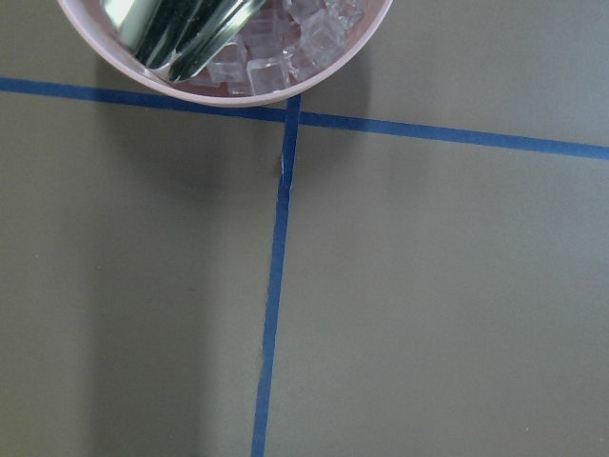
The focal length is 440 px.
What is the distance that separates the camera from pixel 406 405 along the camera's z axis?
350 millimetres

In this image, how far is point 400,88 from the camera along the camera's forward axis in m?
0.342

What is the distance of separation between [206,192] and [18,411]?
0.220m

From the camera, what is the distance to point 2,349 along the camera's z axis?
331 millimetres

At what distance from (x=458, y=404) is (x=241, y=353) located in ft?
0.584

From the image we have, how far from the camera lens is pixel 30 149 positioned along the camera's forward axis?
327 millimetres

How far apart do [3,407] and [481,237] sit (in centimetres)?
39.1

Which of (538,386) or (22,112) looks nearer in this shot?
(22,112)

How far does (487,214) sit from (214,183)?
21.6 cm

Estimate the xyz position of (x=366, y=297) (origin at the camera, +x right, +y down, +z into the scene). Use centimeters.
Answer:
(4.8, 5.5, 34.6)

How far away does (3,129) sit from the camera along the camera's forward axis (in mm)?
325

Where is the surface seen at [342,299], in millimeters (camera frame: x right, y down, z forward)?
(29, 57, 345)

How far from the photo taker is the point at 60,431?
0.335 meters

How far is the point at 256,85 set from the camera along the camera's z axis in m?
0.289

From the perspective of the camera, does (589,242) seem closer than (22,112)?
No

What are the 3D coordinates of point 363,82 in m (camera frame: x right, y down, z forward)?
(0.044, -0.112, 0.340)

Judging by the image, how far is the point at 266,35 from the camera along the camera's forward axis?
0.287 metres

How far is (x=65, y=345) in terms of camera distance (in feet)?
1.095

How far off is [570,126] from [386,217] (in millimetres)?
165

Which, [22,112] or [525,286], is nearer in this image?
[22,112]

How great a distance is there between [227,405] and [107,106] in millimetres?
246
